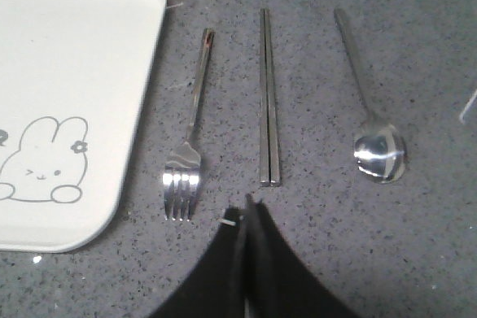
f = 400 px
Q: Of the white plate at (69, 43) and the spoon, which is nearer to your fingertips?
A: the spoon
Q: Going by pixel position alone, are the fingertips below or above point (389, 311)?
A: above
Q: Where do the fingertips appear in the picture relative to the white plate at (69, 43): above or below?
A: below
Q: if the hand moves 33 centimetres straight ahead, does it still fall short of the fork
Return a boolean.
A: false
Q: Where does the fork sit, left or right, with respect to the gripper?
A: left
